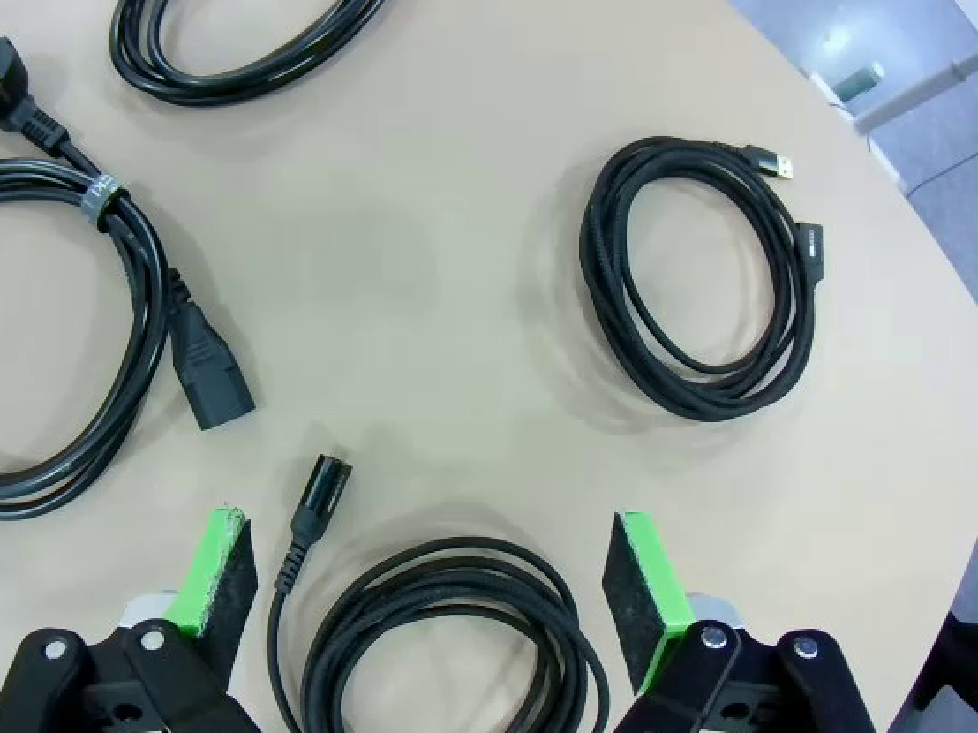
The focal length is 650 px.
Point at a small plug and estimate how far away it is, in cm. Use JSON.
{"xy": [207, 370], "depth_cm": 23.2}
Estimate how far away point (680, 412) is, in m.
0.27
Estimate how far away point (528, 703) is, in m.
0.25
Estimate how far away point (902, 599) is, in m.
0.30
